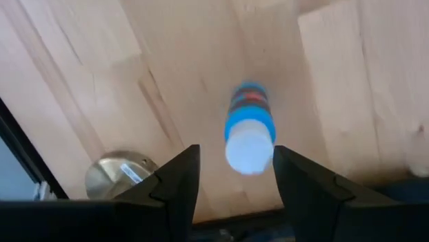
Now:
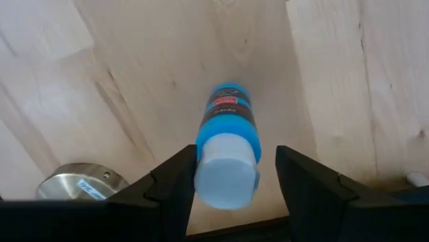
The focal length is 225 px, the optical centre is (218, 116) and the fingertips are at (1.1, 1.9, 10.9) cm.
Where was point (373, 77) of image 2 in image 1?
[374, 79]
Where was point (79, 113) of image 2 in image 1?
[125, 109]
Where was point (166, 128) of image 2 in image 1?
[196, 121]
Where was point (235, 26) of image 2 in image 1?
[255, 37]
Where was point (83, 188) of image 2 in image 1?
[125, 171]
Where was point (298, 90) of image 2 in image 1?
[309, 91]
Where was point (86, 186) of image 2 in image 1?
[128, 170]
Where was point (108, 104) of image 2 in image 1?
[148, 101]
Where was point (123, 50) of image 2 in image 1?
[163, 57]
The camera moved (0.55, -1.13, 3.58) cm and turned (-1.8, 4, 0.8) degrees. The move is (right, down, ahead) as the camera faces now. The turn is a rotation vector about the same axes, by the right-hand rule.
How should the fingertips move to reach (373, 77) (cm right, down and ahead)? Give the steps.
Same point in image 1: (374, 79)
Lens distortion: small
Without the rotation = (374, 79) rotated by (1.8, -4, -0.8) degrees = (352, 72)
Parallax in x = 352 - 373 = -21 px
Pixels from centre = 352 - 218 = 134 px
Depth = (focal length · move right - pixels from centre · move ahead) / parallax = (225 · 0.55 - 134 · 3.58) / (-21) = (123.75 - 479.72) / (-21) = -355.97 / (-21) = 17.0 cm
Right of the camera ≈ 11.9 cm
Down from the camera ≈ -3.0 cm
From the fingertips = (right, down, depth) - fingertips = (11.9, -3.0, 17.0) - (1.1, 1.9, 10.9) = (10.8, -4.9, 6.1) cm
Is that point where the fingertips would close? no
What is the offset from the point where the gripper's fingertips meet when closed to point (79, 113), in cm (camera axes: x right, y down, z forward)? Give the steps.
Same point in image 1: (125, 109)
Lens distortion: small
Without the rotation = (125, 109) rotated by (1.8, -4, -0.8) degrees = (106, 103)
Parallax in x = 106 - 79 = 27 px
Pixels from centre = 106 - 218 = -112 px
Depth = (focal length · move right - pixels from centre · move ahead) / parallax = (225 · 0.55 - (-112) · 3.58) / 27 = (123.75 - (-400.96)) / 27 = 524.71 / 27 = 19.4 cm
Right of the camera = (x - centre x) · depth / focal length = (79 - 218) · 19.4 / 225 = -12.0 cm
Down from the camera = (y - centre y) · depth / focal length = (113 - 116) · 19.4 / 225 = -0.3 cm
From the fingertips = (right, down, depth) - fingertips = (-12.0, -0.3, 19.4) - (1.1, 1.9, 10.9) = (-13.1, -2.2, 8.5) cm
Is that point where the fingertips would close? no
